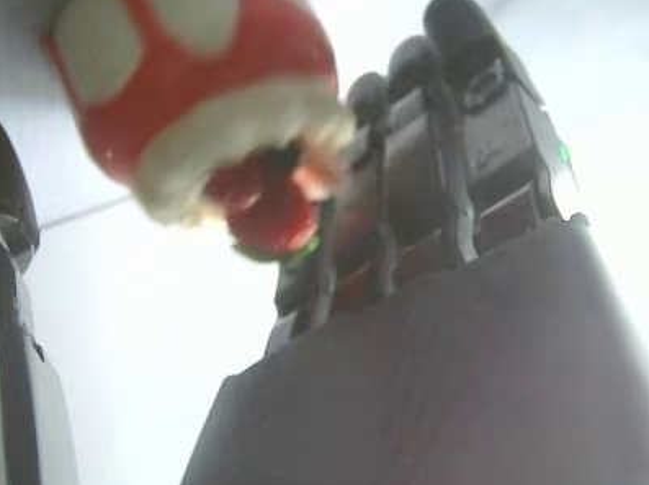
Give me the depth of the spot at 211,111.
1: 23.8 centimetres
2: 10.9 centimetres
Answer: 2
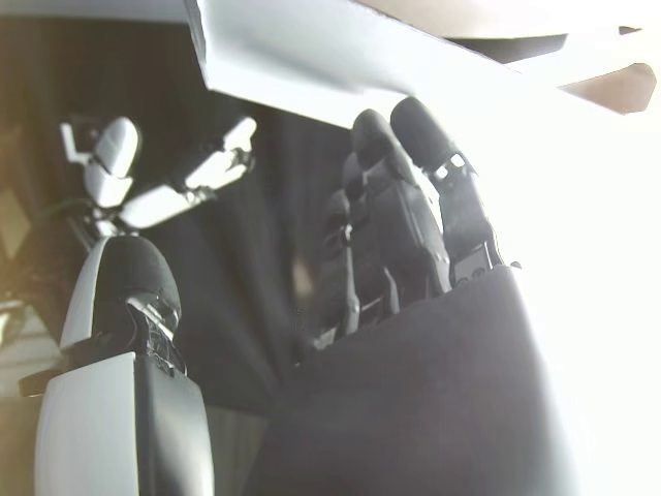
Give me the depth of the spot at 224,225.
1: 48.1 centimetres
2: 138.5 centimetres
3: 81.6 centimetres
Answer: 3
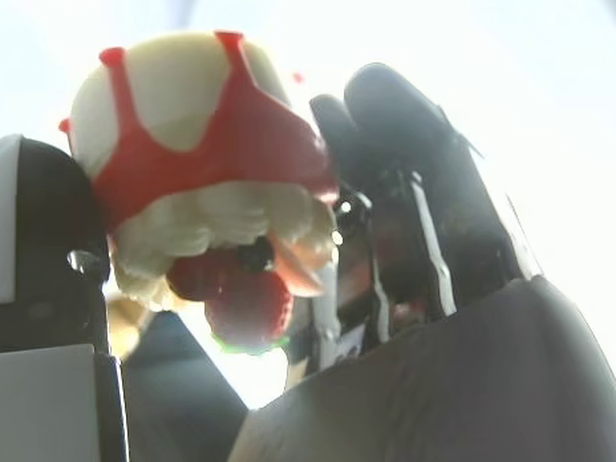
Give me the depth of the spot at 598,5.
1: 17.8 centimetres
2: 8.4 centimetres
3: 3.9 centimetres
Answer: 1
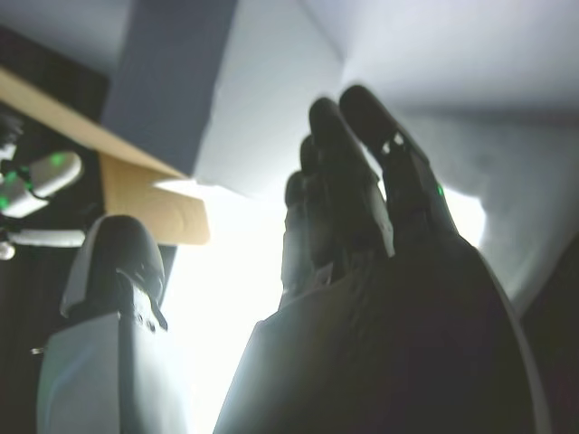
Give me the depth of the spot at 493,246.
1: 31.1 centimetres
2: 14.8 centimetres
Answer: 1
